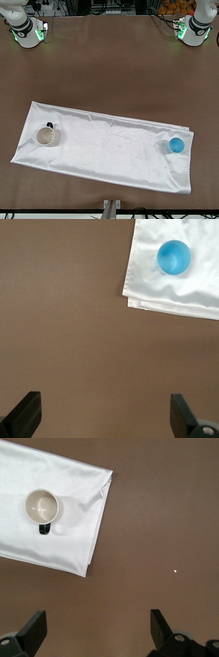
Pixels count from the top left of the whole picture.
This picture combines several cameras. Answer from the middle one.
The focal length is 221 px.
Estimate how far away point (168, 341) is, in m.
0.587
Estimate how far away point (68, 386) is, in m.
0.611
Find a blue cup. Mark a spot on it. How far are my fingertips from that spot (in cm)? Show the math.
Where the fingertips would meet: pixel (106, 403), depth ≈ 16.4 cm
Blue cup: pixel (175, 257), depth ≈ 47.9 cm
Forward = object depth - fingertip depth = 47.9 - 16.4 = 31.5 cm
Right of the fingertips ≈ 13.0 cm
Down from the fingertips ≈ -20.0 cm
Straight-line distance = √(forward² + right² + down²) = √(31.5² + 13.0² + (-20.0)²) = 39.5 cm
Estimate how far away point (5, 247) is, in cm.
56.7
